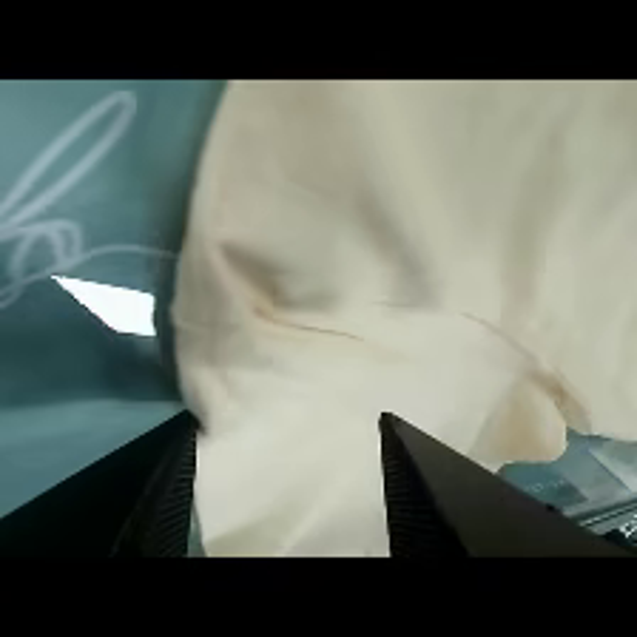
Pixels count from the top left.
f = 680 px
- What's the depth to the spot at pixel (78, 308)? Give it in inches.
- Estimated at 6.2 in.
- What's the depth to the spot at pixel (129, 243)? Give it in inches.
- Estimated at 6.0 in.
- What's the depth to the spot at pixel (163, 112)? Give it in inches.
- Estimated at 5.4 in.
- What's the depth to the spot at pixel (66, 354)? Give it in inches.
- Estimated at 6.5 in.
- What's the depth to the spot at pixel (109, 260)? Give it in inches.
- Estimated at 6.1 in.
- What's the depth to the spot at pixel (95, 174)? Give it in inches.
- Estimated at 5.5 in.
